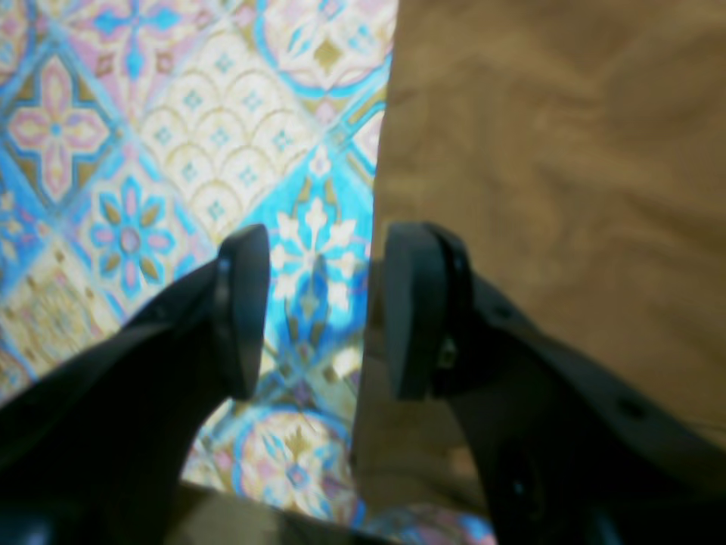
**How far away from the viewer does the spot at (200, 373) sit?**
Approx. 8.8cm

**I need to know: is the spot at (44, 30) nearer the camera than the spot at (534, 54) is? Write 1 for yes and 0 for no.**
0

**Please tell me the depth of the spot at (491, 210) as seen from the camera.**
Approx. 20.9cm

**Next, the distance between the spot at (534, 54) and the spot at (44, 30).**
Approx. 30.6cm

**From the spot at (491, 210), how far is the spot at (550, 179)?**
Approx. 3.0cm

